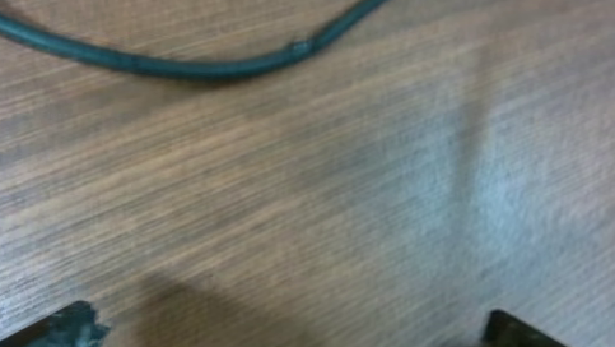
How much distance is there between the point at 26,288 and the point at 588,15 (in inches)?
9.56

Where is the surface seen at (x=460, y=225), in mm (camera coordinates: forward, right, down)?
(148, 54, 18)

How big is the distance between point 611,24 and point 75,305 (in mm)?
239

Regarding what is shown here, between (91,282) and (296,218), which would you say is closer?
(91,282)

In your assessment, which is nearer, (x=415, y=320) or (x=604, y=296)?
(x=415, y=320)

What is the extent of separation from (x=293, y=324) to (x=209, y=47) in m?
0.09

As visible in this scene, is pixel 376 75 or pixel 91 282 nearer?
pixel 91 282

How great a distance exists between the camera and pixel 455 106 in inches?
6.28

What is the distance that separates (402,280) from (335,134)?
5.4 cm

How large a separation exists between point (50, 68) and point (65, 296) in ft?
0.22

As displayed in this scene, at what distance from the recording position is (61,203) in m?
0.11

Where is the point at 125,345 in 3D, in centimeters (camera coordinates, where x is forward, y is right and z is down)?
(11.1, -5.0, 4.7)

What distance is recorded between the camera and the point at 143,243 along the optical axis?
11.8 cm

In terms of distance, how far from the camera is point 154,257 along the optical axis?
0.12 meters

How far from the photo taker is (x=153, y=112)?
0.417 ft

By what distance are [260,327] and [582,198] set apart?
0.448 feet

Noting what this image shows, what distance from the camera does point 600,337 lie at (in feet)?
0.51

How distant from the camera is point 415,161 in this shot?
149mm

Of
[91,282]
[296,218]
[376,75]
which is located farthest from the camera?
[376,75]

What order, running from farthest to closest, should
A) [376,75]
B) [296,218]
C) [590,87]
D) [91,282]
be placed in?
[590,87]
[376,75]
[296,218]
[91,282]

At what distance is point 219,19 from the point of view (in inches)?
5.52

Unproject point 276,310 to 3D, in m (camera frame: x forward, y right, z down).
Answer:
(0.124, -0.009, 0.042)

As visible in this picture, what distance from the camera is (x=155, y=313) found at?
0.12 metres
